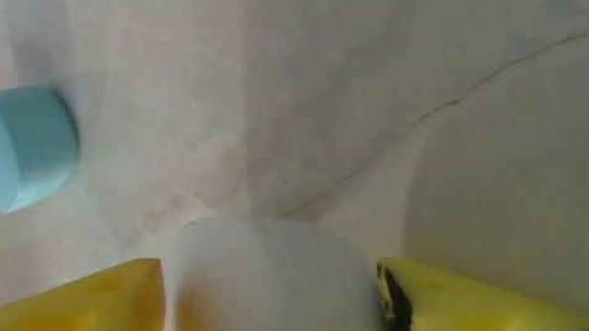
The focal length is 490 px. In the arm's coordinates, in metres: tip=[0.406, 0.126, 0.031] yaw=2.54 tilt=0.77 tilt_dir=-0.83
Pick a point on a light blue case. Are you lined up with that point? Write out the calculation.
Light blue case: at (21, 149)
Going straight down, the gripper lands at: (269, 284)
Offset right in the image: about -0.109 m
Offset up in the image: about -0.002 m
Image right, in the arm's axes = (cos(yaw), sin(yaw)) = (cos(2.54), sin(2.54)) = (-0.824, 0.566)
Image up, in the arm's axes = (-sin(yaw), cos(yaw)) = (-0.566, -0.824)
Move = offset right * image right + offset up * image up = -0.109 * (-0.824, 0.566) + (-0.002) * (-0.566, -0.824) = (0.091, -0.060) m
New position = tip + move = (0.406, 0.126) + (0.091, -0.060) = (0.497, 0.066) m
Distance to move = sqrt(0.091^2 + (-0.060)^2) = 0.109 m
Lined up (within 0.02 m)? 0.109 >= 0.02, so no
